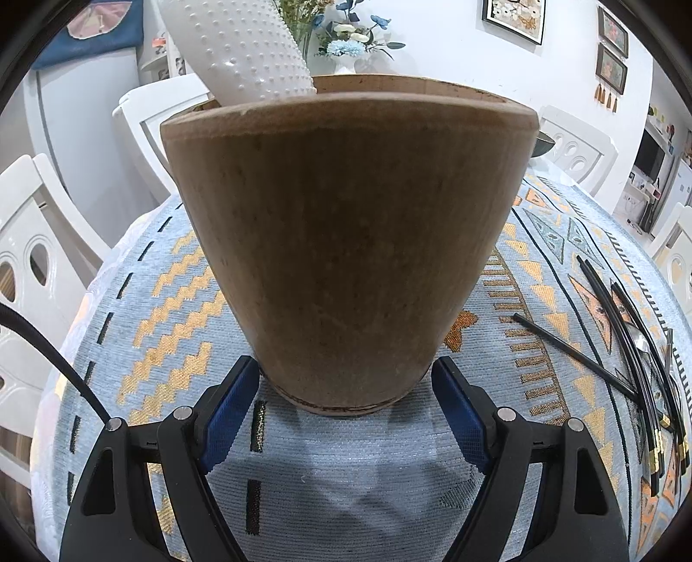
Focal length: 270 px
(1) I want to know how far the spot at pixel (x=392, y=342) is from the camera.
Solution: 68 millimetres
(2) how far is the spot at pixel (x=162, y=406) from the spot at pixel (x=333, y=514) in real life
Solution: 100 millimetres
(3) Which one is farther, camera-wise: the spot at pixel (x=370, y=295) or the spot at pixel (x=167, y=219)?
Solution: the spot at pixel (x=167, y=219)
(4) Tell me the distance between the spot at pixel (x=392, y=342) and the spot at pixel (x=370, y=295).
Solution: 21 millimetres
(5) Is the distance from the camera to the spot at pixel (x=345, y=340) smaller than the distance from the camera to the spot at pixel (x=515, y=331)? (yes/no)
Solution: yes
(6) Which object, the spot at pixel (x=162, y=406) or the spot at pixel (x=333, y=514), has more distance to the camera?
Solution: the spot at pixel (x=162, y=406)
